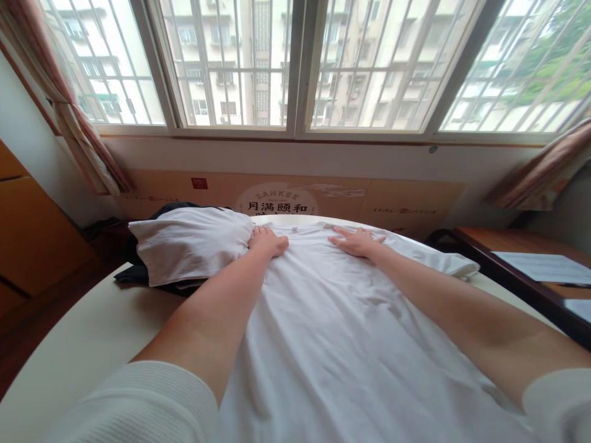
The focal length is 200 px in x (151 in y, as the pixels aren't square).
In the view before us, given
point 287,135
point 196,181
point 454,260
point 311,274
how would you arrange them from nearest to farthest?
point 311,274 < point 454,260 < point 287,135 < point 196,181

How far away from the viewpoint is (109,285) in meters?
0.338

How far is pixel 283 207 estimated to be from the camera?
1422 millimetres

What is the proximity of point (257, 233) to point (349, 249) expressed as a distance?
24.3 centimetres

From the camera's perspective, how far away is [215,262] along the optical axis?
324 mm

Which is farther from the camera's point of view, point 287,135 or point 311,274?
point 287,135

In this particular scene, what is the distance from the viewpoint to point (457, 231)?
1.338 m

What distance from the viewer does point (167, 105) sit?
103.6cm

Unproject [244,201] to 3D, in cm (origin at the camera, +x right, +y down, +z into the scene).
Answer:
(-37.0, -19.5, 138.7)

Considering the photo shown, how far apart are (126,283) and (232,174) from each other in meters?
1.078

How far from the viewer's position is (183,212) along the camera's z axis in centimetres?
38.3

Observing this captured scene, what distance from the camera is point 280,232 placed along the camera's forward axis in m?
0.583

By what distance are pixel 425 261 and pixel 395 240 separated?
0.104m

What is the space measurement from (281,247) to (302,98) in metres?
1.105

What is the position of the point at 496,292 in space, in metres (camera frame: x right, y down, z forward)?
(0.373, 0.177, 0.412)

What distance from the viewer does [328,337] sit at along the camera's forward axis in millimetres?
285

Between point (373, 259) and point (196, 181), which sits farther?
point (196, 181)

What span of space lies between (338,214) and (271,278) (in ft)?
3.726

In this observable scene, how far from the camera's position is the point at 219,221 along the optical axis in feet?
1.322

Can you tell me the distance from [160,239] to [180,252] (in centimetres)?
4.9

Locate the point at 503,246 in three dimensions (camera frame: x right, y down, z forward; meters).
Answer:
(1.006, 0.163, 1.080)

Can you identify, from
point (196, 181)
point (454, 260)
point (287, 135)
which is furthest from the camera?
point (196, 181)

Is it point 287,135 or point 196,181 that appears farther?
point 196,181
